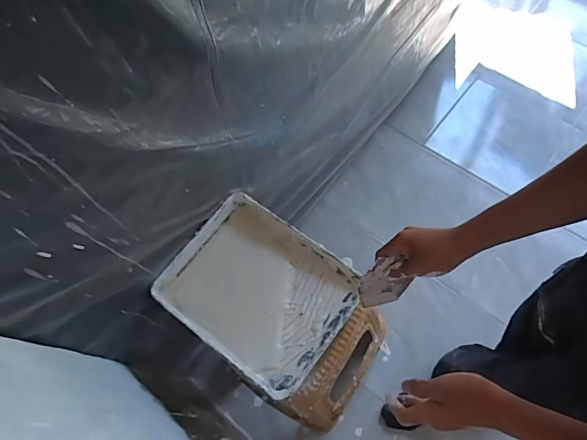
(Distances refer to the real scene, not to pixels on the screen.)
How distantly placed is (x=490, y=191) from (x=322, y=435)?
3.038 ft

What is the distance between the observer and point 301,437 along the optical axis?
1.149 metres

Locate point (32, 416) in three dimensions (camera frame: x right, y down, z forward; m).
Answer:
(-0.286, 0.218, 0.492)

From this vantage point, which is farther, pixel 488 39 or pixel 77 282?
pixel 488 39

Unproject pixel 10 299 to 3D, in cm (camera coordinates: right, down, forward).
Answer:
(-37.4, 10.5, 59.4)

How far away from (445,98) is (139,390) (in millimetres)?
1401

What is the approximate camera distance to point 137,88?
1.893 ft

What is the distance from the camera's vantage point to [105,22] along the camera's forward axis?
1.611ft

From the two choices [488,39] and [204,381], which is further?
[488,39]

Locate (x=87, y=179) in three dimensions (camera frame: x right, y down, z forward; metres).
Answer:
(-0.275, -0.054, 0.591)

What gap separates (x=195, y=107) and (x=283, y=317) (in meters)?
0.423

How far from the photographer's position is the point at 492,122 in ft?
5.139

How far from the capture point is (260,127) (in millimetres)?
867

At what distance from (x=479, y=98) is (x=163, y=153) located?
1.298m

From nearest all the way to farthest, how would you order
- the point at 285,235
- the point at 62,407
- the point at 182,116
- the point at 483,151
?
the point at 62,407
the point at 182,116
the point at 285,235
the point at 483,151

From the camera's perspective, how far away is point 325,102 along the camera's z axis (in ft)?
3.424

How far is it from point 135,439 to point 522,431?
52.0 cm

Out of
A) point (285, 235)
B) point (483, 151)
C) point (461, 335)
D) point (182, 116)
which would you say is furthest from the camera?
point (483, 151)

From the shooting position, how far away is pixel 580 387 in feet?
1.717

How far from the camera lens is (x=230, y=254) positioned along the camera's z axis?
2.992ft

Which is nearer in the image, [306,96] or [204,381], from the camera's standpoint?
[306,96]

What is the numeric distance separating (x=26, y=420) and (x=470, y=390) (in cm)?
48.4

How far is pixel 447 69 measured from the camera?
5.087ft
